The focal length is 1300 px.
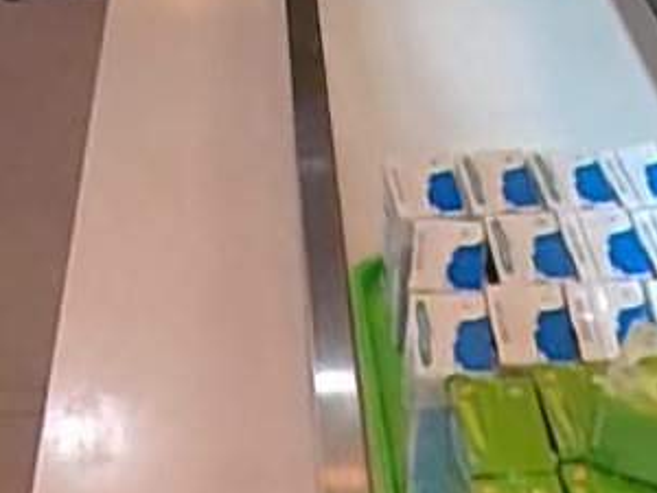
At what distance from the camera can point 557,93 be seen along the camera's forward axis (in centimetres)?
140.8

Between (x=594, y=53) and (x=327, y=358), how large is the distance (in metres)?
0.496

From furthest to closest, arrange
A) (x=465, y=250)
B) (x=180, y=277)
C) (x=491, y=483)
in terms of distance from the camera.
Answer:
(x=180, y=277)
(x=465, y=250)
(x=491, y=483)

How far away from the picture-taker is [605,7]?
4.531 feet

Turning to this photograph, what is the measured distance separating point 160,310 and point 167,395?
3.52 inches

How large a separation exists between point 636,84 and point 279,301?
521mm

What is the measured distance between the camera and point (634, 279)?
2.327 ft

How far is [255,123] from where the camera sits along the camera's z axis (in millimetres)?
1163

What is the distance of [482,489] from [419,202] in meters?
0.208

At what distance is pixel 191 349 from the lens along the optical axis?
3.751 ft

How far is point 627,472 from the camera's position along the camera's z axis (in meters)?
0.592

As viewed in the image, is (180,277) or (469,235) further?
(180,277)

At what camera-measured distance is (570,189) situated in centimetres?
77.9

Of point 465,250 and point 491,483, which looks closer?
point 491,483

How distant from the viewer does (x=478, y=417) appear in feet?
2.103

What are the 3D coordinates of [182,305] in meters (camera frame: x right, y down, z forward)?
(-0.128, 0.052, 1.133)

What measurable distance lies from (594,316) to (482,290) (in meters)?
0.060

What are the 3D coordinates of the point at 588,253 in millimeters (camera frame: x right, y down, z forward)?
(144, 4, 731)

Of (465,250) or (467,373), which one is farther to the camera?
(465,250)

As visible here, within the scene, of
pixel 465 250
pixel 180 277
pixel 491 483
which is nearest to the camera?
pixel 491 483

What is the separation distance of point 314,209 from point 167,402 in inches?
10.56

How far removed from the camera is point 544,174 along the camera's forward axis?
79.3cm

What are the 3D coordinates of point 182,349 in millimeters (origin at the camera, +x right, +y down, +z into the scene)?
(-129, 92, 1147)
